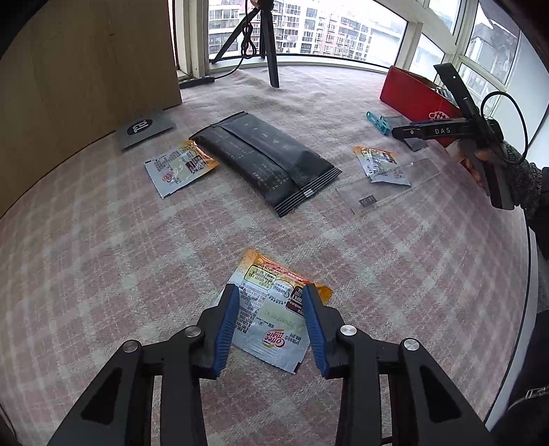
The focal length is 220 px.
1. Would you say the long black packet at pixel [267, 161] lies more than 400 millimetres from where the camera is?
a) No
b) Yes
a)
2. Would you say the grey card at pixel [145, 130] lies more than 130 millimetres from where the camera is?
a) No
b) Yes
b)
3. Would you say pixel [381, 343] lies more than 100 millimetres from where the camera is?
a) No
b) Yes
a)
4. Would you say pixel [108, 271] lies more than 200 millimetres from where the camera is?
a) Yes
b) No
b)
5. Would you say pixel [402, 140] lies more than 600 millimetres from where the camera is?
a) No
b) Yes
a)
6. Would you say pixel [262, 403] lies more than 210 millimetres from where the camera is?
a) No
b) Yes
a)
